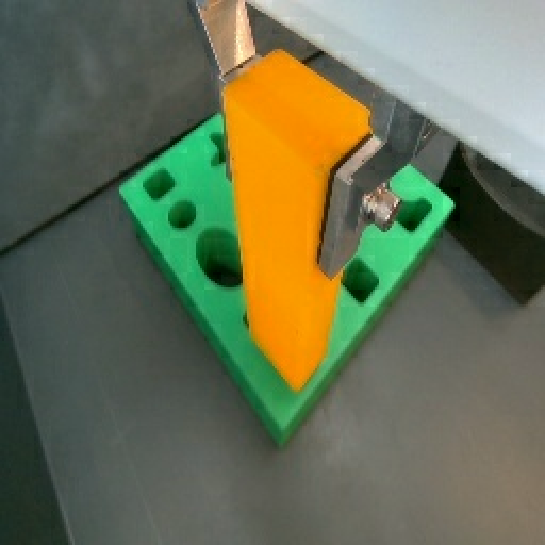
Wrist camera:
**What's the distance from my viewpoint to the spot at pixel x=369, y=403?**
28.8 cm

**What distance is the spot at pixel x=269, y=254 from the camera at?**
16.2 cm

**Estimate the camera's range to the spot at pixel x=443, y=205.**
31.6 cm

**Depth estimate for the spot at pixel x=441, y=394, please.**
29.0 cm

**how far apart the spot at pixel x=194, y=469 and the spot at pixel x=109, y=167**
27.5 cm

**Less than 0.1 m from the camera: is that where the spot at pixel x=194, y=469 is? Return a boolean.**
false

